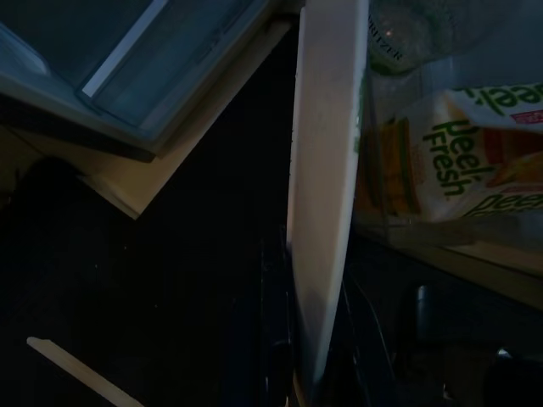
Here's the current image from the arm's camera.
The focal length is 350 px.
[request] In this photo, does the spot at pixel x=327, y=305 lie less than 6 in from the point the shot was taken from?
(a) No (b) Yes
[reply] (b)
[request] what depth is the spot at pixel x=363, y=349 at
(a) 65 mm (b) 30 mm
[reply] (a)
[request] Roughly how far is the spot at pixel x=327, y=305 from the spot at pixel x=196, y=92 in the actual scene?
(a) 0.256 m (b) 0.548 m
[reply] (b)
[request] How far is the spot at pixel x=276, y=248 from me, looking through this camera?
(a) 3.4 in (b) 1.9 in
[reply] (a)
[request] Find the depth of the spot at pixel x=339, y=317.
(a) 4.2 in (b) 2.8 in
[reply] (b)
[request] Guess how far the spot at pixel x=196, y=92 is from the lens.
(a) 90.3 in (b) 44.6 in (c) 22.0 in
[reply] (c)
